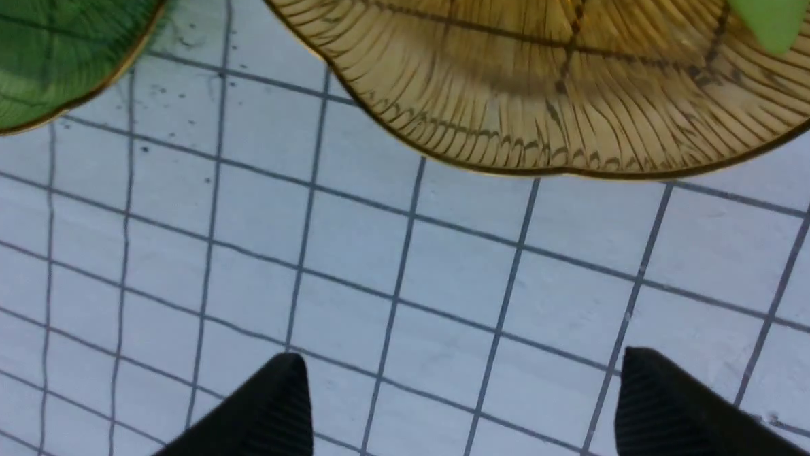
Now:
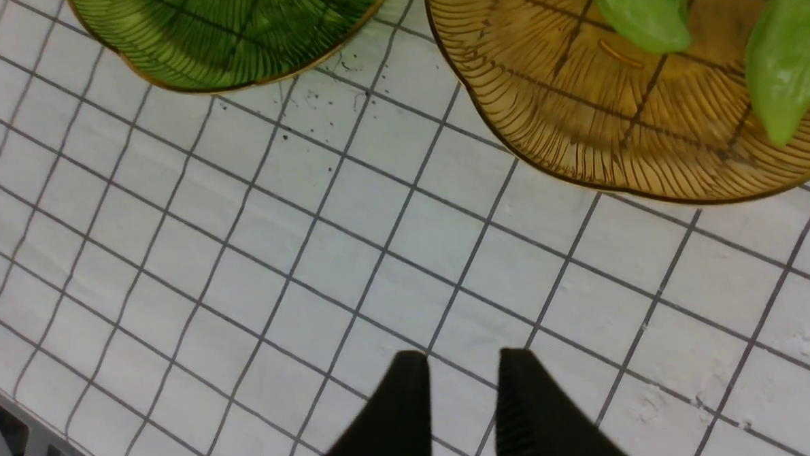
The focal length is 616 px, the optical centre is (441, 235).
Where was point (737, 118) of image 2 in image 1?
[715, 16]
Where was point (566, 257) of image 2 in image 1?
[518, 245]
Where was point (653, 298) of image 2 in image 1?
[635, 280]
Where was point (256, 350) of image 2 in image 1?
[193, 400]
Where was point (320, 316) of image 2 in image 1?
[250, 354]
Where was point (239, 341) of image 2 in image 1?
[173, 392]
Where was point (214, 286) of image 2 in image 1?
[128, 336]
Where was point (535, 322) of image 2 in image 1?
[495, 329]
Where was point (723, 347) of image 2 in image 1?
[732, 329]
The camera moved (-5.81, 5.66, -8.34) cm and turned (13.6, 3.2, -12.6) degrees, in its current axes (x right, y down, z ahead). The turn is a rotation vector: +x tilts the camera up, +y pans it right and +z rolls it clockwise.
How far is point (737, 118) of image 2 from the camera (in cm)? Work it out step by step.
In image 1: (715, 16)
Lens distortion: small
Corrected for the turn = (715, 16) rotated by (-13.6, -3.2, 12.6) degrees = (687, 229)
Parallax in y = 229 - 118 = 111 px
Pixels from centre = 229 - 235 = -6 px
Depth = (focal length * move down - pixels from centre * move ahead) / parallax = (616 * 5.66 - (-6) * (-8.34)) / 111 = (3486.56 - 50.04) / 111 = 3436.52 / 111 = 31.0 cm
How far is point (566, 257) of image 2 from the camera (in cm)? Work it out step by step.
In image 1: (518, 245)
Lens distortion: small
Corrected for the turn = (518, 245) rotated by (-13.6, -3.2, 12.6) degrees = (465, 407)
Parallax in y = 407 - 257 = 150 px
Pixels from centre = 407 - 235 = 172 px
Depth = (focal length * move down - pixels from centre * move ahead) / parallax = (616 * 5.66 - 172 * (-8.34)) / 150 = (3486.56 - (-1434.48)) / 150 = 4921.04 / 150 = 32.8 cm
